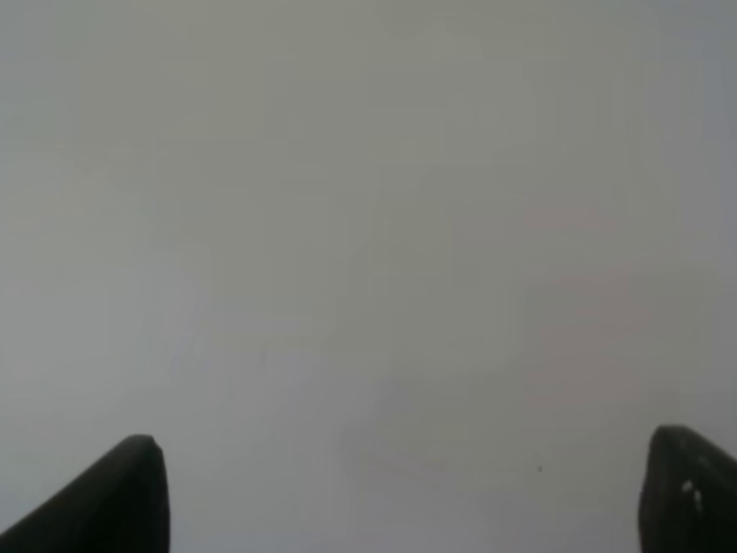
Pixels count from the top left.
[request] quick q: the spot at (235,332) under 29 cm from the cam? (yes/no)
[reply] no
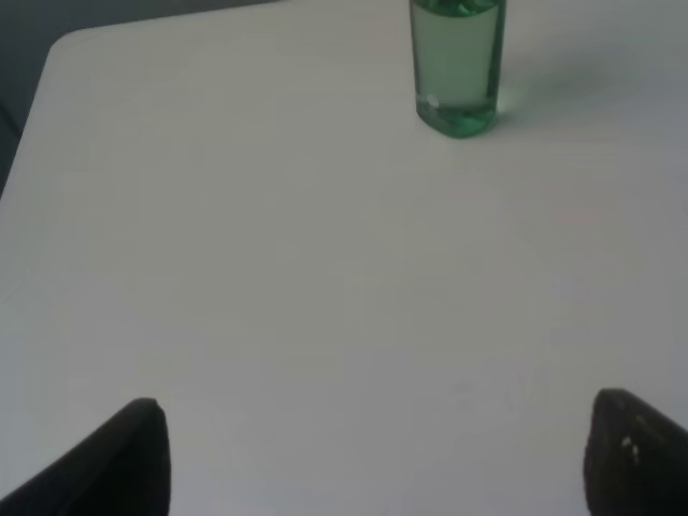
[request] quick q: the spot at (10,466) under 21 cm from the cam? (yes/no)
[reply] no
